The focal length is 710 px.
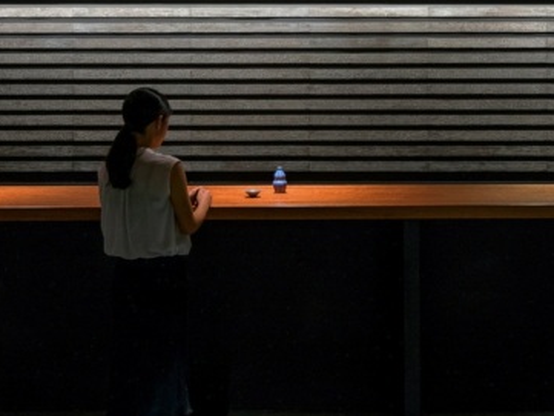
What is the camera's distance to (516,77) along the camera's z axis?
639cm

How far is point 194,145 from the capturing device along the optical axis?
685cm

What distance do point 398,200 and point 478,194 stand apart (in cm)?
45

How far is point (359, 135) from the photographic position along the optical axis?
6618mm

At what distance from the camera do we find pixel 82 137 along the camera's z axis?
696 cm

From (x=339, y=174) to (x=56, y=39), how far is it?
116 inches

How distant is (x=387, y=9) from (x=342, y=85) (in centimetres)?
81

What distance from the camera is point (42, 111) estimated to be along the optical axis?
23.1 feet

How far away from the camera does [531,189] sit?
356 centimetres

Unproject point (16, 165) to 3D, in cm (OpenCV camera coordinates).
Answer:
(-242, -41, 706)

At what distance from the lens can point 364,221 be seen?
11.4 feet

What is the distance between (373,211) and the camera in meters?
3.08

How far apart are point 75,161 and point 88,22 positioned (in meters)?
1.31

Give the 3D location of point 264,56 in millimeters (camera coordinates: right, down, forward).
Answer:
(-101, -1425, 6672)

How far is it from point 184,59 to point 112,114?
0.86 meters

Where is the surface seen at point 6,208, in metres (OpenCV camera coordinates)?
(-1.16, 0.00, 3.29)

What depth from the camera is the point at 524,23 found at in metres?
6.31

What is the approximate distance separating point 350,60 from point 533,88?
1736 mm
